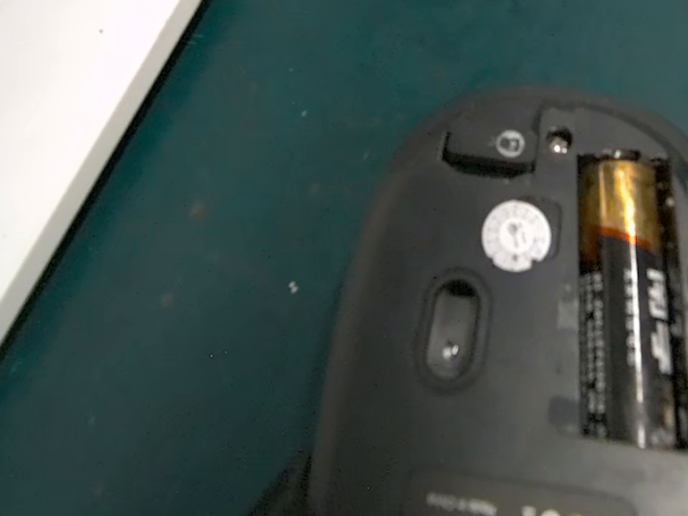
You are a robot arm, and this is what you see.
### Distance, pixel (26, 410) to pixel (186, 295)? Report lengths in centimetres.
3.4 centimetres

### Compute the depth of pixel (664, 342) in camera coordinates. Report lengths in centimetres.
7.1 centimetres

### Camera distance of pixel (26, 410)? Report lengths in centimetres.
14.4 centimetres

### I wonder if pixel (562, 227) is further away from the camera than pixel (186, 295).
No

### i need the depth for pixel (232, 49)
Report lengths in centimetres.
15.3 centimetres

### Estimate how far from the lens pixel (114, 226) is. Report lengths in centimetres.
14.9 centimetres

